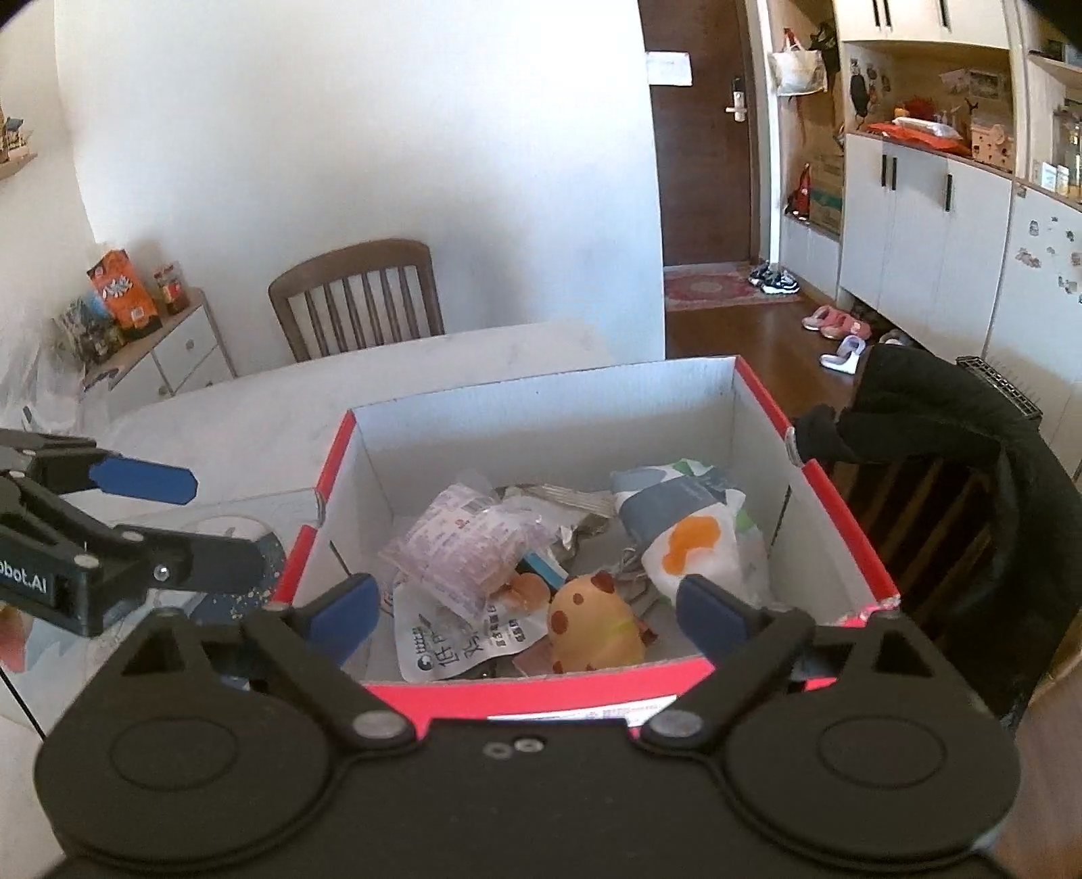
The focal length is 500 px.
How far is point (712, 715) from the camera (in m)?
0.058
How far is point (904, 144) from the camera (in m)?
1.248
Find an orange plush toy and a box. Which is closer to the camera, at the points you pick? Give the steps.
Orange plush toy: pixel (592, 624), depth: about 23.2 cm
Box: pixel (569, 429), depth: about 35.5 cm
Comparison: 23.2 < 35.5
Closer: orange plush toy
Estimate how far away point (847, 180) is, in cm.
171.4
